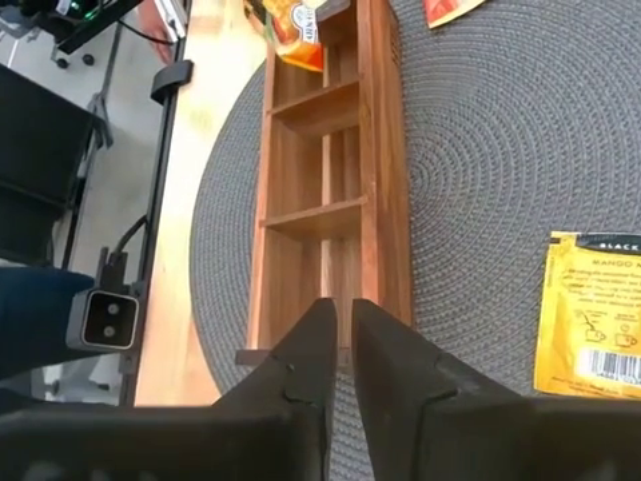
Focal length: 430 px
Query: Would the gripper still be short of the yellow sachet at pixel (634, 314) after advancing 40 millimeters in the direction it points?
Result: Yes
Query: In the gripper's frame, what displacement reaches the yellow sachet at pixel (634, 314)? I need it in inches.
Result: Right: 5.1 inches, then down: 1.4 inches, then forward: 2.5 inches
